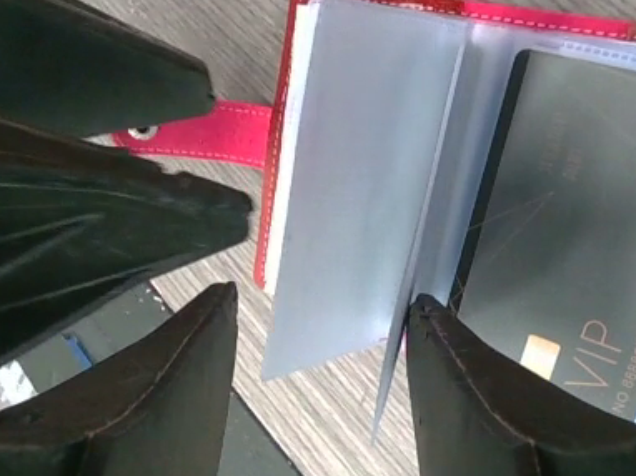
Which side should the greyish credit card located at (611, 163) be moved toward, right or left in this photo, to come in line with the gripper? left
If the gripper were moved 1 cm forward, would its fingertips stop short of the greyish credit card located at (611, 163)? yes
